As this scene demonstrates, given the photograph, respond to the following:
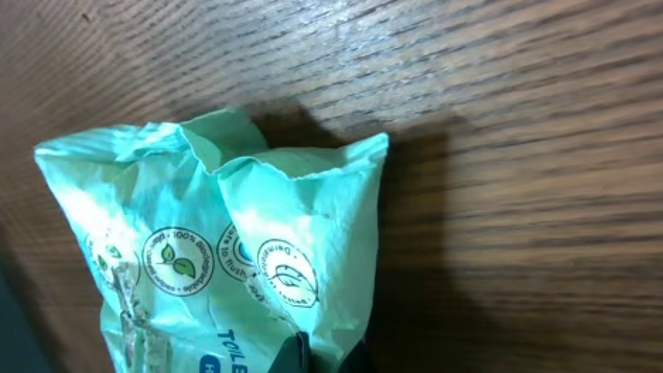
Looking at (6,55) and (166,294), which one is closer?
(166,294)

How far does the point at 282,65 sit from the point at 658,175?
6.8 cm

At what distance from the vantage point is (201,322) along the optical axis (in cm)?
9.8

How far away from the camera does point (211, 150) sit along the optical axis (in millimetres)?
88

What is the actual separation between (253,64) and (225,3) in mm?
14

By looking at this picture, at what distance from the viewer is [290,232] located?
3.16 inches

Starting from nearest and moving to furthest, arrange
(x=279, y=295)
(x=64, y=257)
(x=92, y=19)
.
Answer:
(x=279, y=295) → (x=92, y=19) → (x=64, y=257)

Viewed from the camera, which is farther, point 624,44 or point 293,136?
point 293,136

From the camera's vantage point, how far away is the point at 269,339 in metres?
0.097

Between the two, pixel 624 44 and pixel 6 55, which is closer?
pixel 624 44

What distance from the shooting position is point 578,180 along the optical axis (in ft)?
0.232

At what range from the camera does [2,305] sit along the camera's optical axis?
0.242 metres

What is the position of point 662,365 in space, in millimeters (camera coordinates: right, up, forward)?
(53, -29, 73)

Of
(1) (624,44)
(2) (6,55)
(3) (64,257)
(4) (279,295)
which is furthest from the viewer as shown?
(3) (64,257)

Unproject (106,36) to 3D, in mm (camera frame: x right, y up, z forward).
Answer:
(-61, 41, 124)

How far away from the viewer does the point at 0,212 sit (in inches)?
8.62

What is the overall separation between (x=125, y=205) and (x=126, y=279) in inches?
0.68

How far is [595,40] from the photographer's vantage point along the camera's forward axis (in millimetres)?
63

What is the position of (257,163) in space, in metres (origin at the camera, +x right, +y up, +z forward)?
(-0.013, 0.004, 0.083)

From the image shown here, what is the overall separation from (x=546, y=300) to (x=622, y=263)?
14 millimetres

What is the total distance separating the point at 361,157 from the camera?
8.1 centimetres

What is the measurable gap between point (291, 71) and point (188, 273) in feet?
0.154

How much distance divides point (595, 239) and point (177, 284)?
0.079 m
